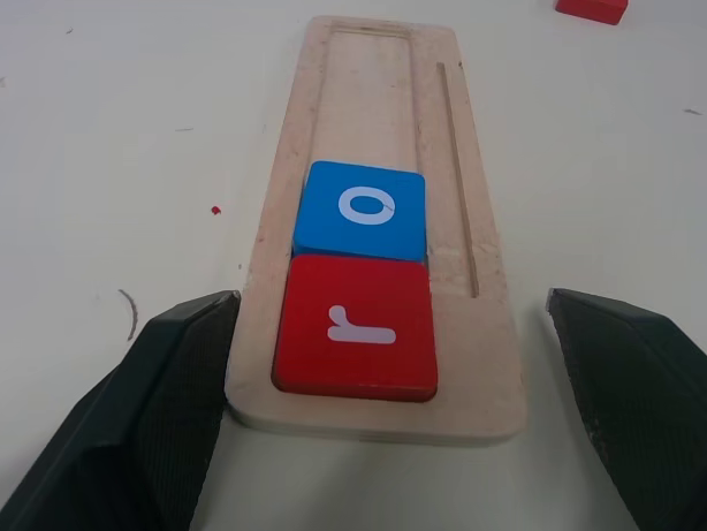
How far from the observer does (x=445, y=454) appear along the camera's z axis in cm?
9.0

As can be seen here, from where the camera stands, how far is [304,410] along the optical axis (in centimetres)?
8.6

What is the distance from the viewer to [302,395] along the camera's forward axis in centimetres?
8.7

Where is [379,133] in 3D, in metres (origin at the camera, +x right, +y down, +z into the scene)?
(0.008, -0.043, 0.146)

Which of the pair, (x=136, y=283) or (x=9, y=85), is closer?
(x=136, y=283)

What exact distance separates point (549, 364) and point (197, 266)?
0.089 metres

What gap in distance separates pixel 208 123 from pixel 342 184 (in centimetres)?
6.6

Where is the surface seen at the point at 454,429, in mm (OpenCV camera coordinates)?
(19, 31, 86)

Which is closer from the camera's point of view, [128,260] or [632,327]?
[632,327]

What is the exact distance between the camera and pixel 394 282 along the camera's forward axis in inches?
3.88

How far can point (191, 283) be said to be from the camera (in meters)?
0.112

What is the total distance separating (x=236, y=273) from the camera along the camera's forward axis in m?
0.116

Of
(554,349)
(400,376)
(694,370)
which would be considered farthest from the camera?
(554,349)

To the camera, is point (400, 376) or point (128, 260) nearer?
point (400, 376)

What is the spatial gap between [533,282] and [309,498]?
7.7 cm

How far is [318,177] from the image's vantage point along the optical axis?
0.370ft

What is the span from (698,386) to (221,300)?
81mm

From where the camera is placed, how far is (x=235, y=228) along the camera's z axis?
125 mm

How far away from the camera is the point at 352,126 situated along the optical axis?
0.147m

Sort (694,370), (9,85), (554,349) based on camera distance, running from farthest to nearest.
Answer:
1. (9,85)
2. (554,349)
3. (694,370)

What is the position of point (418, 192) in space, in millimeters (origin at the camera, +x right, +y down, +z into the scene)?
(16, -18, 112)

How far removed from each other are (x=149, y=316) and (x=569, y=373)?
0.313 ft
